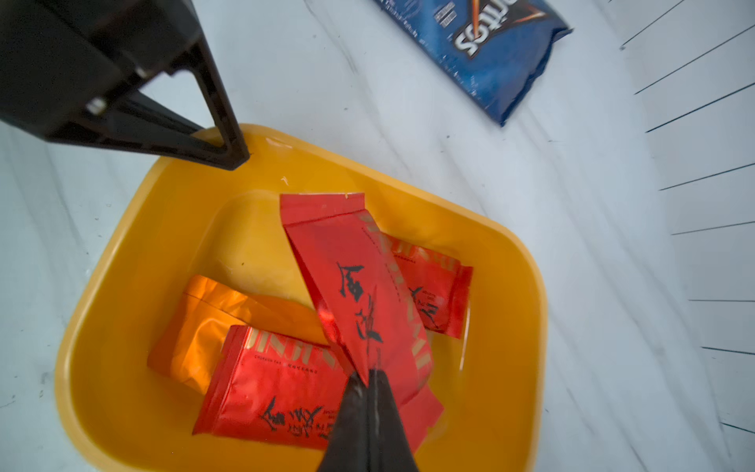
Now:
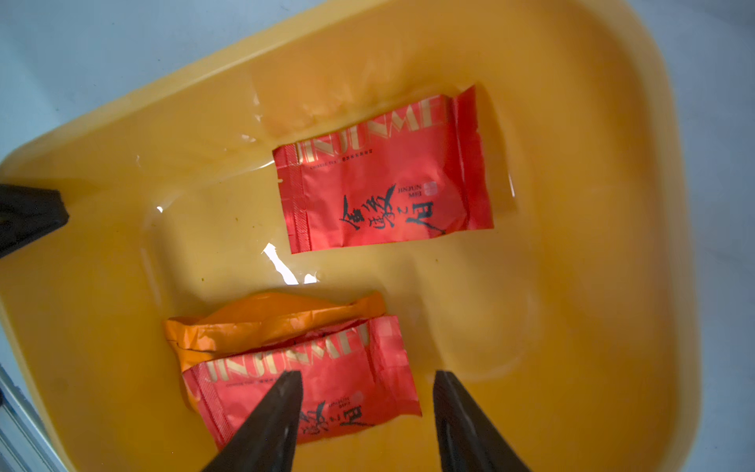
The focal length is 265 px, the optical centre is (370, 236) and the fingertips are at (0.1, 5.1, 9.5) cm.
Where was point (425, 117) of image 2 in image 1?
[449, 266]
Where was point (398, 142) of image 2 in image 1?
[431, 267]
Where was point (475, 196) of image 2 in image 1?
[456, 317]
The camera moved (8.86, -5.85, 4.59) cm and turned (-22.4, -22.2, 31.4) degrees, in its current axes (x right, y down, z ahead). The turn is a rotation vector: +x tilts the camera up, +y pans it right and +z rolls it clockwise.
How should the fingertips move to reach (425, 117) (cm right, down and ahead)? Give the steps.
Same point in image 1: (449, 266)
Lens distortion: small
With the camera's turn undone = (449, 266) rotated by (22.4, 22.2, -31.4) degrees = (563, 63)
Shift in x = 563 − 425 = 138 px
Pixels from centre = 563 − 370 = 193 px
Depth = (focal length × move right − pixels from centre × move ahead) / shift = (265 × 8.86 − 193 × 4.59) / 138 = (2347.9 − 885.87) / 138 = 1462.03 / 138 = 10.6 cm
Right of the camera ≈ 2.2 cm
Down from the camera ≈ -4.4 cm
Offset = (right, down, depth) − fingertips = (2.2, -4.4, 10.6) − (0.1, 5.1, 9.5) = (2.1, -9.5, 1.1) cm
If I closed now, would that point be between the fingertips? no
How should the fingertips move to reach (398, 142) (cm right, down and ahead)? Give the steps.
Same point in image 1: (431, 267)
Lens distortion: small
With the camera's turn undone = (431, 267) rotated by (22.4, 22.2, -31.4) degrees = (538, 80)
Shift in x = 538 − 398 = 140 px
Pixels from centre = 538 − 370 = 168 px
Depth = (focal length × move right − pixels from centre × move ahead) / shift = (265 × 8.86 − 168 × 4.59) / 140 = (2347.9 − 771.12) / 140 = 1576.78 / 140 = 11.3 cm
Right of the camera ≈ 1.2 cm
Down from the camera ≈ -3.7 cm
Offset = (right, down, depth) − fingertips = (1.2, -3.7, 11.3) − (0.1, 5.1, 9.5) = (1.1, -8.8, 1.8) cm
If I closed now, would that point be between the fingertips? no
